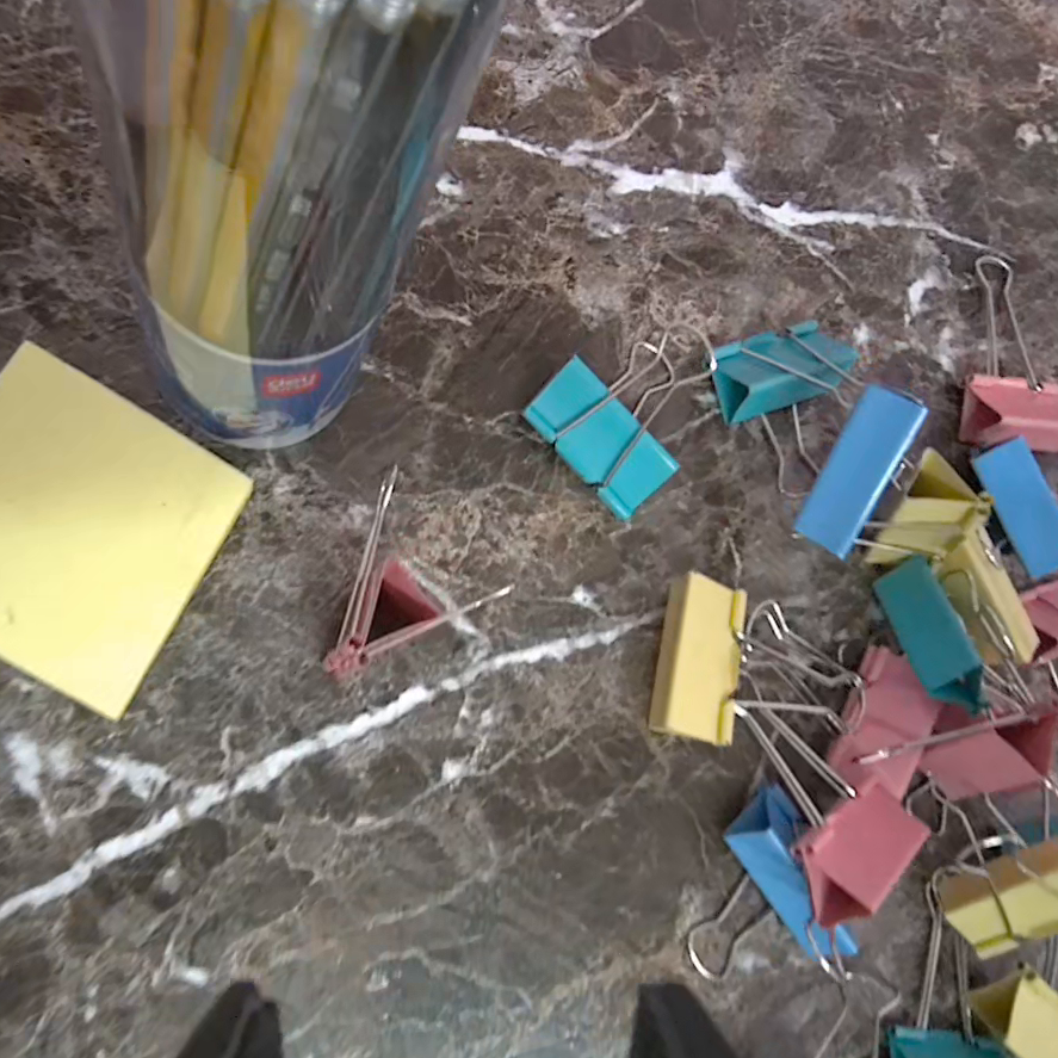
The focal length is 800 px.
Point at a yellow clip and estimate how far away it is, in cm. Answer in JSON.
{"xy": [693, 688], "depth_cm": 26.8}
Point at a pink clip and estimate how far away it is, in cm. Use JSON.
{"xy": [1003, 410], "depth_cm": 32.4}
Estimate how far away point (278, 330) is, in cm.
17.6
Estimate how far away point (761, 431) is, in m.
0.31
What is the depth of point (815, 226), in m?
0.33
